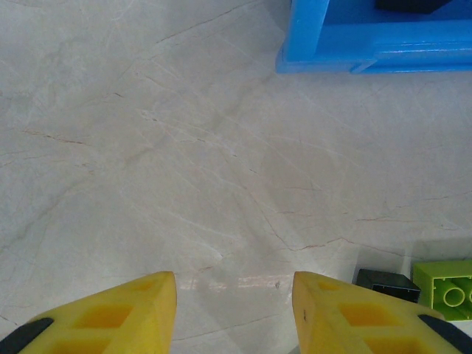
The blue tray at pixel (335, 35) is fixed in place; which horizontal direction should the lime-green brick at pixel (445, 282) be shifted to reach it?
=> left
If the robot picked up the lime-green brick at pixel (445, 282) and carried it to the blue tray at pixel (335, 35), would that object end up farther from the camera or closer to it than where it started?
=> closer
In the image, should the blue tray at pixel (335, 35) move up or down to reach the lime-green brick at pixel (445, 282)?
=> down
